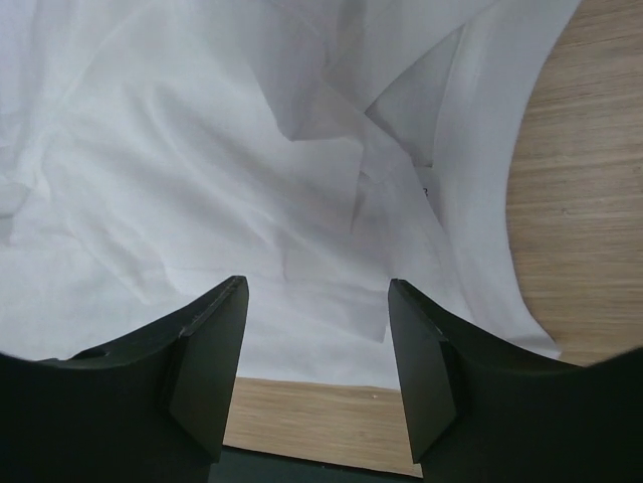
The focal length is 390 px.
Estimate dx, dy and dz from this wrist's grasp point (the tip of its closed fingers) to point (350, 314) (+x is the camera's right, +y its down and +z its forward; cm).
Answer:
(1.7, 2.0, 5.5)

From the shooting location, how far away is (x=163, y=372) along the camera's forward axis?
7.4 cm

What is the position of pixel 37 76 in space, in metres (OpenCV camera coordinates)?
(-0.151, -0.087, 0.206)

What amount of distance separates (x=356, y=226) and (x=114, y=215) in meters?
0.146

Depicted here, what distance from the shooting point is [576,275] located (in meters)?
0.160

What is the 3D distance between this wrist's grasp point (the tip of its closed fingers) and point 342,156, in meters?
0.060

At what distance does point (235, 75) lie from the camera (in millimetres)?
172

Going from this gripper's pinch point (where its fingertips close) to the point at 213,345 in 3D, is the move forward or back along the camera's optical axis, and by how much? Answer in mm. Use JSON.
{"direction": "back", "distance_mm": 44}

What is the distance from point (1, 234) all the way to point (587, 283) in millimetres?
353

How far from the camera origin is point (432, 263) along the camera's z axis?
178 millimetres

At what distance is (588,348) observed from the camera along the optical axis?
0.562 feet

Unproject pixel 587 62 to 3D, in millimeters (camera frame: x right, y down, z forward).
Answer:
(89, -60, 131)

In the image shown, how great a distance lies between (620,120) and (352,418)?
7.81 inches

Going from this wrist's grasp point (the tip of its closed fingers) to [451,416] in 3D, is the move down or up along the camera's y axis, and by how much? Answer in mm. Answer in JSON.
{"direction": "down", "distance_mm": 17}

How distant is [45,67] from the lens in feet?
0.663

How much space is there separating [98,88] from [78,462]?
7.70 inches

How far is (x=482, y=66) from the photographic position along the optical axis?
14.1 cm

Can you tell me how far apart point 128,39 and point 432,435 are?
0.203 metres

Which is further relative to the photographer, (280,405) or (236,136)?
(280,405)

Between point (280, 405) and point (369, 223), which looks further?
point (280, 405)

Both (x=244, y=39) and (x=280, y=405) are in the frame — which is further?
(x=280, y=405)

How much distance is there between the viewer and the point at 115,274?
25.0 centimetres

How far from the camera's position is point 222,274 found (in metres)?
0.222

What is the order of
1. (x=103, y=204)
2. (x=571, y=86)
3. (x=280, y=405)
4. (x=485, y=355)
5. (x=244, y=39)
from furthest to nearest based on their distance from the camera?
(x=280, y=405) → (x=103, y=204) → (x=244, y=39) → (x=571, y=86) → (x=485, y=355)

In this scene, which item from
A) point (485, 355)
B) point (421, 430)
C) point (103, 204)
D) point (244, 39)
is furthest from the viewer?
point (103, 204)

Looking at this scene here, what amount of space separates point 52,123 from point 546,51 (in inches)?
9.50

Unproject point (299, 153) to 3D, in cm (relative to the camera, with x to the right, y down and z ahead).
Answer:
(-1.0, -3.9, 17.7)
